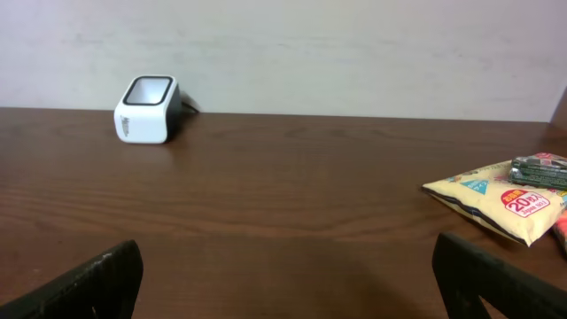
The range from the camera to the yellow snack bag at pixel (496, 195) is 13 inches.
The straight-line distance between the dark packet at pixel (539, 170) and the yellow snack bag at pixel (496, 195) is 2 inches.
The depth of the pale wall at pixel (355, 53) is 21 inches.
Between the spot at pixel (388, 58) and the dark packet at pixel (539, 170), the one more in the foreground is the dark packet at pixel (539, 170).
In camera coordinates, the spot at pixel (268, 283) has a depth of 11 inches.
The spot at pixel (549, 205) has a depth from the camera of 12 inches.
The range from the camera to the spot at pixel (398, 63) is 21 inches.
The spot at pixel (86, 60) has a depth from the camera of 22 inches.
